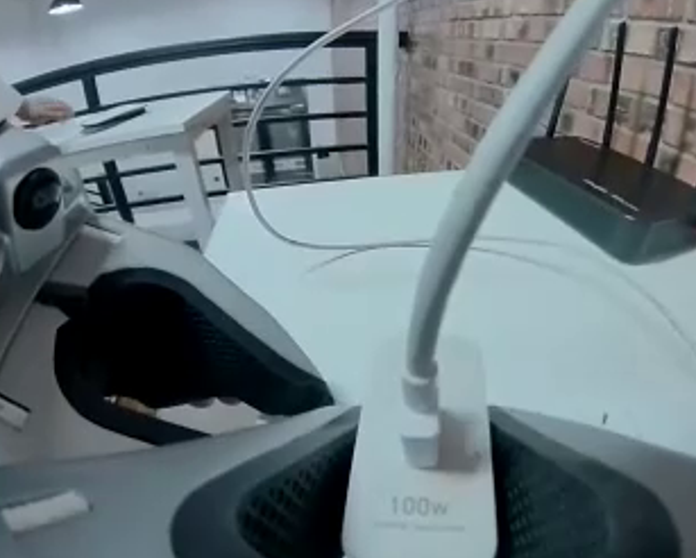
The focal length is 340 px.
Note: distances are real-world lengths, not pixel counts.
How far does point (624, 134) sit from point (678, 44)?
0.17m

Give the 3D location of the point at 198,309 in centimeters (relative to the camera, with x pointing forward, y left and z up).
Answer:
(12.8, 5.5, -1.2)

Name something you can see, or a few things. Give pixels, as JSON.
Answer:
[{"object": "cable", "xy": [495, 159]}, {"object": "charger", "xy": [420, 531]}]

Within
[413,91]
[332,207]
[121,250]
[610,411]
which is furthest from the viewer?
[413,91]

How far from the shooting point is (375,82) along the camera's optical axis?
1490mm

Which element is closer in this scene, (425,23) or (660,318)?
(660,318)

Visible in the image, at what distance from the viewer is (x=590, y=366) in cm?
16.9

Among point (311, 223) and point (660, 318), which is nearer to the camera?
point (660, 318)

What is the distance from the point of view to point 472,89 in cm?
88.7

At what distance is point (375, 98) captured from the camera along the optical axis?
1519mm

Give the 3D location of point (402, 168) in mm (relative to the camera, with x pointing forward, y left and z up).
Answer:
(1781, -281, 598)

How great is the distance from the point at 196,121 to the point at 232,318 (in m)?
0.96

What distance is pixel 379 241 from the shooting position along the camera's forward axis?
0.30 meters

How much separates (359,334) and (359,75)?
1.66 meters

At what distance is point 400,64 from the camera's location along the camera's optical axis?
5.086 feet

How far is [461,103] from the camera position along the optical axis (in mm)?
986

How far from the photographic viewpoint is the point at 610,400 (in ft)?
0.49

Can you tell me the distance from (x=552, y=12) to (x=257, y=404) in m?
0.81
